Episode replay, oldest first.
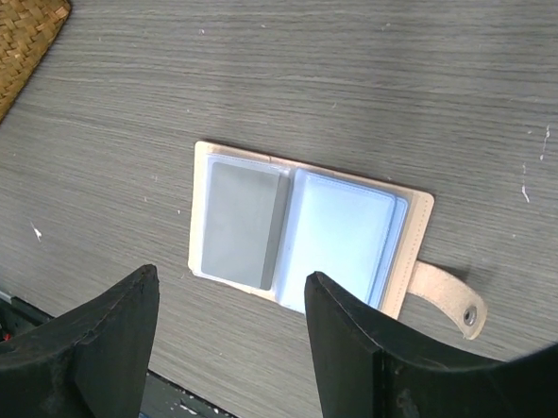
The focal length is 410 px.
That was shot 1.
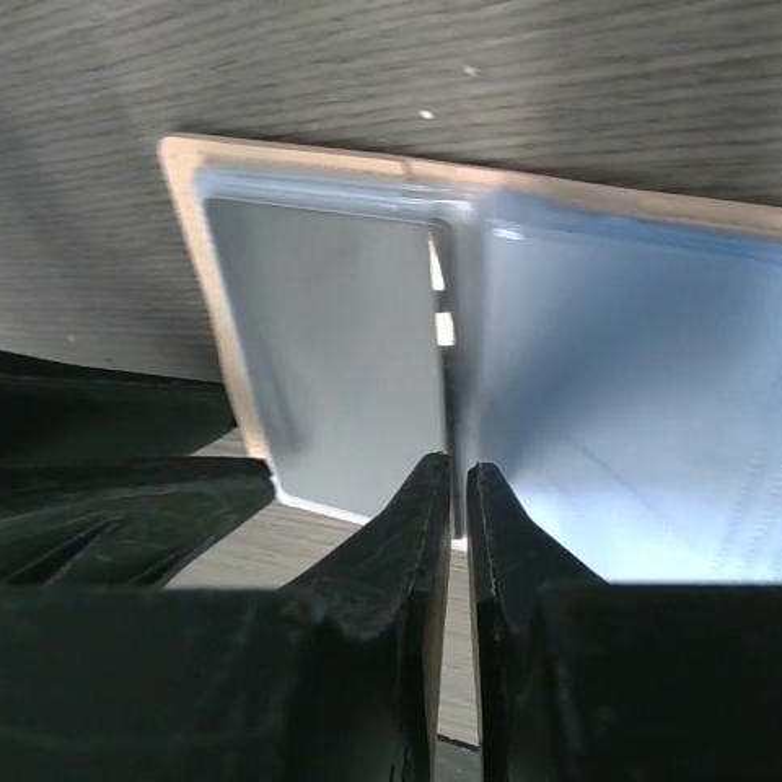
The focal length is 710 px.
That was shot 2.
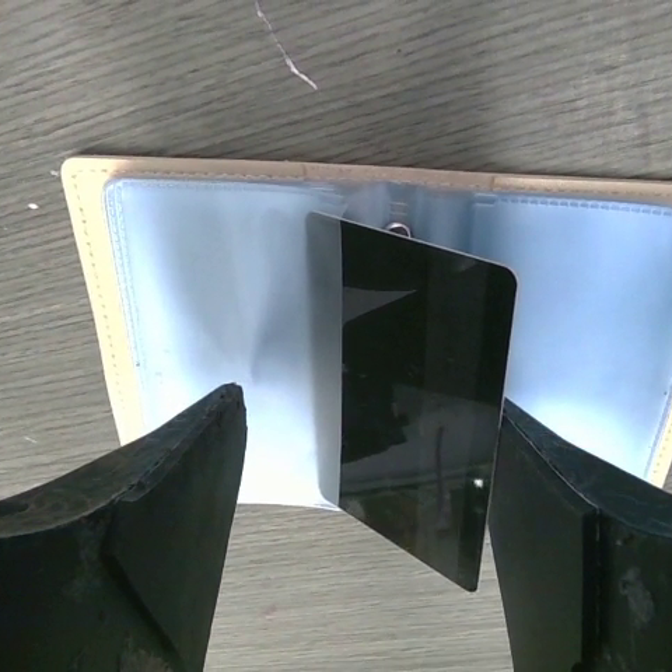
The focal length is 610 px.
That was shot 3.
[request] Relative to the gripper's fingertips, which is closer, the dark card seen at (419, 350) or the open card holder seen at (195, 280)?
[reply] the dark card
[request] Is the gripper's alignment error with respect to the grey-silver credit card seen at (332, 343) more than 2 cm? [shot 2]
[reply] yes
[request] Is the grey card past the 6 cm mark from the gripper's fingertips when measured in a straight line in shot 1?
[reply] yes
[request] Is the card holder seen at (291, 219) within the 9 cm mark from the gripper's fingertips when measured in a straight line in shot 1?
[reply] no
